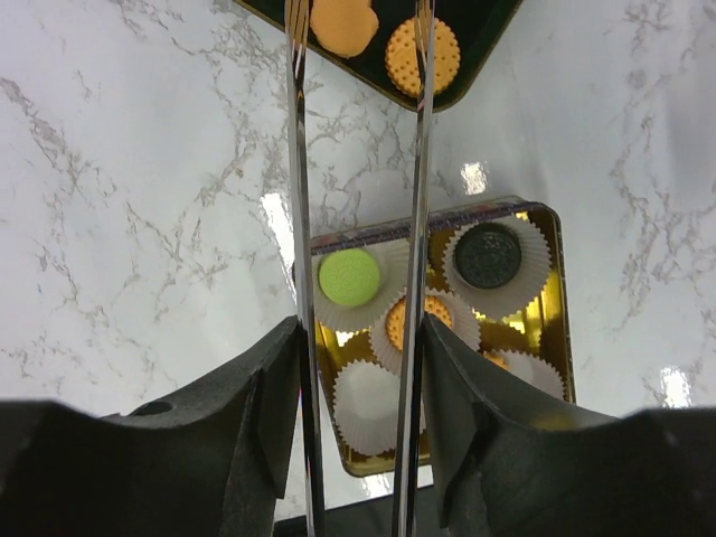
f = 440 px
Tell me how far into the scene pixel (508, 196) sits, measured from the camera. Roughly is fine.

Roughly 0.32 metres

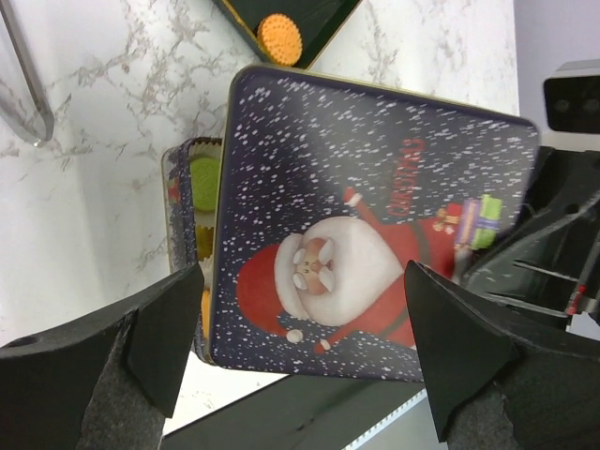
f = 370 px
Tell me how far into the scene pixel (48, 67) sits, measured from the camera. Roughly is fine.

Roughly 0.25 metres

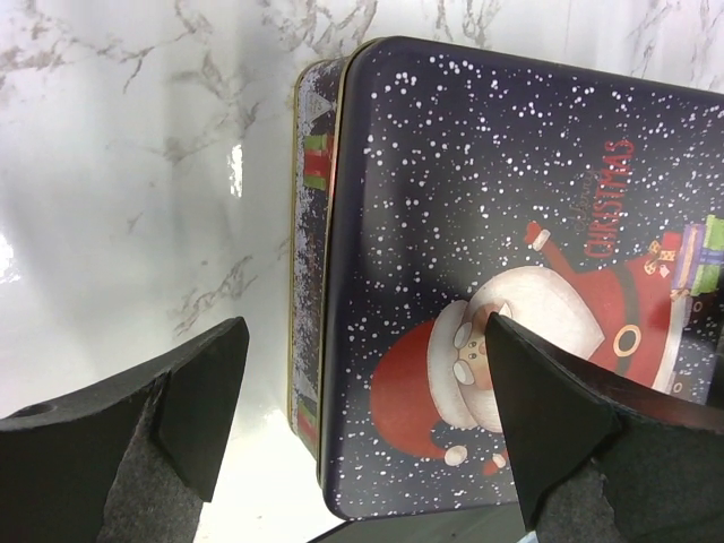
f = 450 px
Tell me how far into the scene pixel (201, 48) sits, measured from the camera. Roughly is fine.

Roughly 0.15 metres

